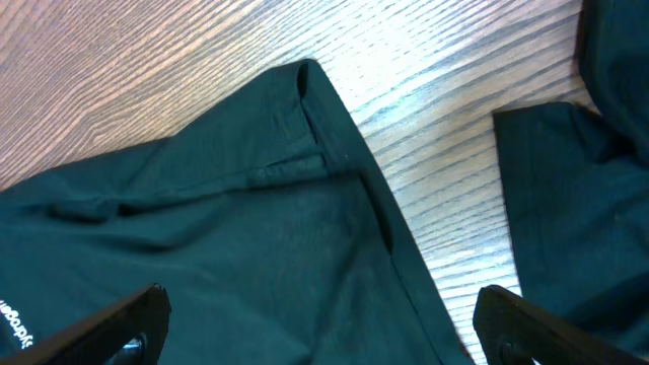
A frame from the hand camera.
Operator: Give the along-axis distance from the fingertip plane to the fabric @ (573, 152).
(a) 2.0 in
(b) 18.6 in
(c) 8.8 in
(d) 4.2 in
Robot: d
Operator: How far do you have to raise or lower the gripper, in its own frame, to point straight at the fabric @ (573, 152)? In inches, please.
Robot: up by 0.3 in
Operator: Give the lateral move that would center the gripper on the fabric @ (573, 152).
(a) left by 5.7 in
(b) right by 5.7 in
Robot: b
